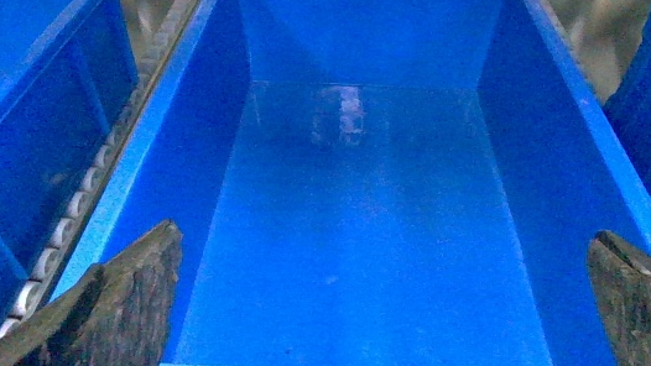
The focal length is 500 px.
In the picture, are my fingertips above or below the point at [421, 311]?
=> above
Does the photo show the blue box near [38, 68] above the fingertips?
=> yes
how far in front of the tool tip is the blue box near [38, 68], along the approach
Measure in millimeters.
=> 316
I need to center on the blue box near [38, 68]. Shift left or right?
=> left
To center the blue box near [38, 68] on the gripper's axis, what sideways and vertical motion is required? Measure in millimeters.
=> left 262; down 96
